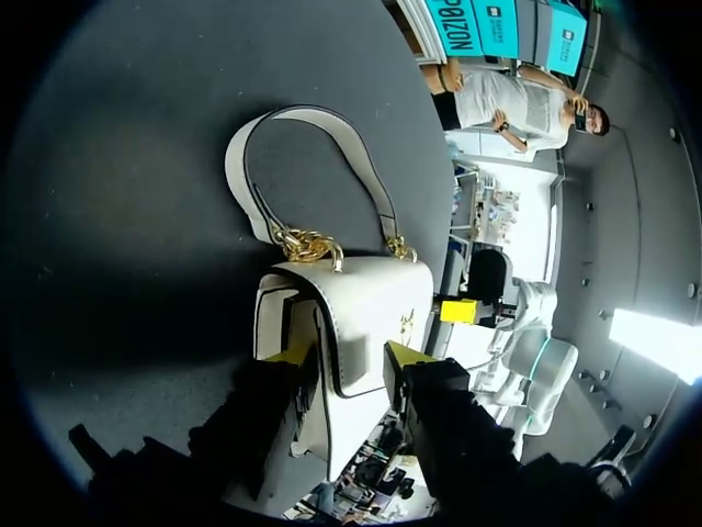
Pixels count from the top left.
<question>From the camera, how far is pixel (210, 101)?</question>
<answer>7.0 cm.</answer>
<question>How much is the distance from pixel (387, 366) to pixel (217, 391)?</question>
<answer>9.3 cm.</answer>
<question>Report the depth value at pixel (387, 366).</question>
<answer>10.2 cm.</answer>
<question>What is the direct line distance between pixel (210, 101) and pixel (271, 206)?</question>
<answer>6.5 cm.</answer>
